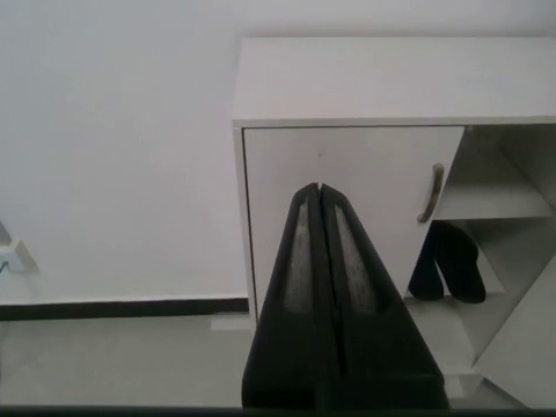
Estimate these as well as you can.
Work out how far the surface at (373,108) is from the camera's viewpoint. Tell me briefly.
The camera is separated from the surface at (373,108) by 43.9 centimetres.
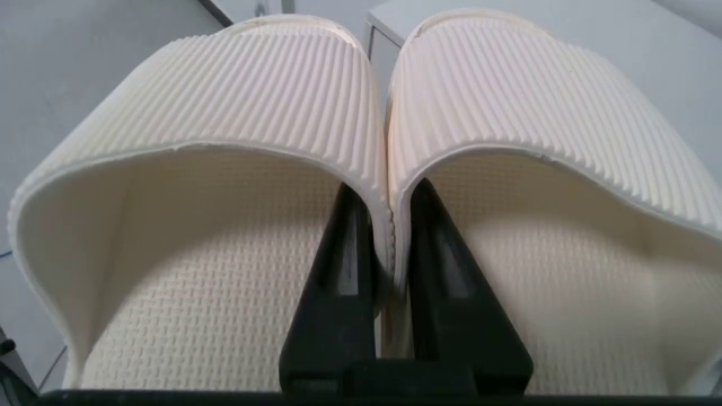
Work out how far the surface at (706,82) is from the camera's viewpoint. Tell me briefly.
The camera is separated from the surface at (706,82) by 41.4 centimetres.
